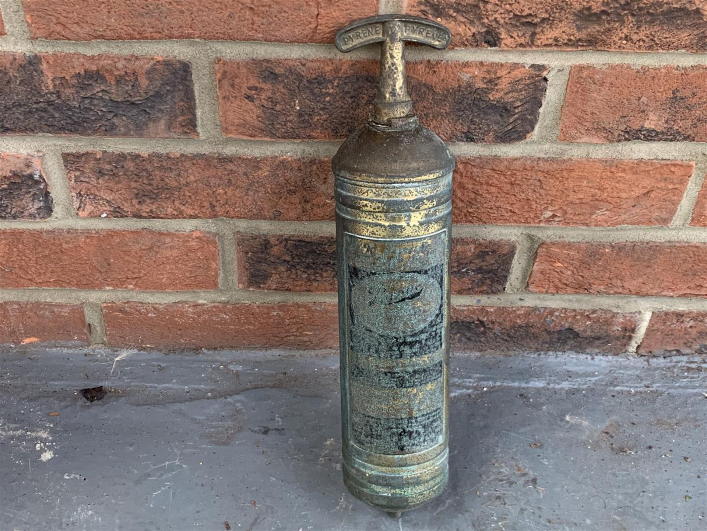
Query: From where this photo was taken, how far away is the extinguisher base at [397, 483] in cm? Tell me briefly.
Result: 68.7 centimetres, roughly.
Query: How far away from the viewer does the spot at pixel [484, 118] sit in cm? Answer in a sentence.
Result: The depth is 72.4 centimetres.
Query: Quick one: depth of the spot at pixel [129, 91] in cm? Tell me briefly.
Result: Roughly 71.8 centimetres.
Query: What distance is there between the extinguisher base at [397, 483] and the brass fire extinguisher at [395, 284] in cm? Tell me briefly.
Result: Just about 14.2 centimetres.
Query: So how far away from us is the brick at [355, 90] in this picture in cm? Tell me briefly.
Result: Roughly 71.2 centimetres from the viewpoint.
Query: Depth reading at the brass fire extinguisher at [395, 284] in cm? Tell me briefly.
Result: About 64.7 centimetres from the camera.
